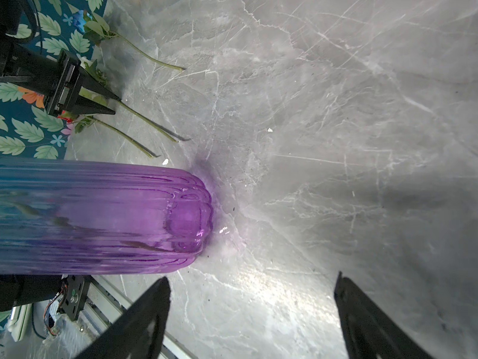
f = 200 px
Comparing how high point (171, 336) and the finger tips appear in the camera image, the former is lower.
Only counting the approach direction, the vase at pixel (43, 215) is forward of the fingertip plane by 5 cm.
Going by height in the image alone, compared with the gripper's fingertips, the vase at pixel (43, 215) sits higher.
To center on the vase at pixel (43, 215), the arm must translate left.
